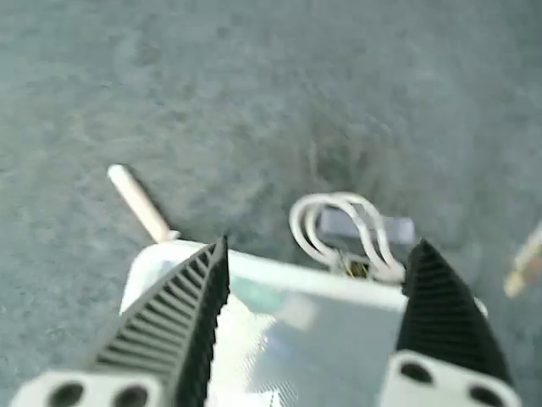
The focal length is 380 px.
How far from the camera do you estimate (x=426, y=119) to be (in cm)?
27.6

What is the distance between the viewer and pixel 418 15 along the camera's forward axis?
11.47 inches

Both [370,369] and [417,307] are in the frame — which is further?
[370,369]

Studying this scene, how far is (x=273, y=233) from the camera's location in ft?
0.865

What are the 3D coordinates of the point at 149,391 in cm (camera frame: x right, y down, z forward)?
(-2.1, 3.3, 6.8)

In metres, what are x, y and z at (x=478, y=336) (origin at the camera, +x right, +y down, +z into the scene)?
(0.047, 0.029, 0.087)

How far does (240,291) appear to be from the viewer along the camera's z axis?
0.253m

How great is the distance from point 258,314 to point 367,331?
0.238ft

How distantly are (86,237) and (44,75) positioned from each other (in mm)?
130

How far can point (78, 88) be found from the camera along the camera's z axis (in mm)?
287

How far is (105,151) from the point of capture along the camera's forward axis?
27.8 centimetres

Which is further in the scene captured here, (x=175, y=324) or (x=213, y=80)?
(x=213, y=80)

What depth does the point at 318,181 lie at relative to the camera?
268 mm

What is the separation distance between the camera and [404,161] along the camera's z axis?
271mm

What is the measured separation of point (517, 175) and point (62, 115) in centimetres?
33.0

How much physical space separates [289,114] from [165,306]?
0.207 meters
